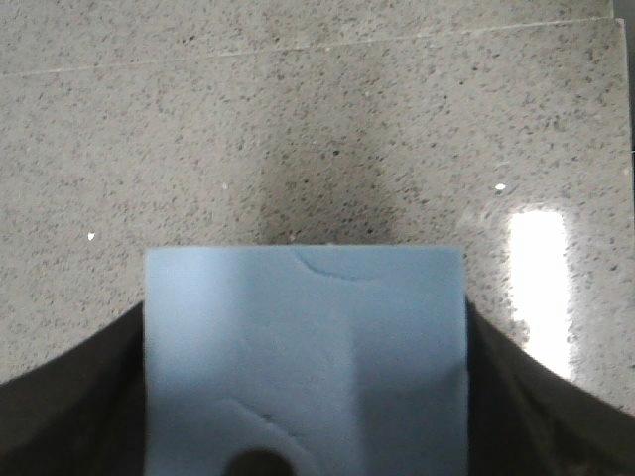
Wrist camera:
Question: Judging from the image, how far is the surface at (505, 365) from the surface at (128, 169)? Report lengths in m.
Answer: I get 0.267 meters.

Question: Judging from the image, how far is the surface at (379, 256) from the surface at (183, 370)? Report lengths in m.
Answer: I get 0.042 meters.

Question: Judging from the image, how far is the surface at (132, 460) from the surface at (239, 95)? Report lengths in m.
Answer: I get 0.229 meters.

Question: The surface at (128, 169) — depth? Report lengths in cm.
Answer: About 30.0 centimeters.

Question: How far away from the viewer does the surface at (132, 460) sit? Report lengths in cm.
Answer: I'd estimate 8.8 centimeters.

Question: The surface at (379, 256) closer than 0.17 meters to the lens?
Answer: yes

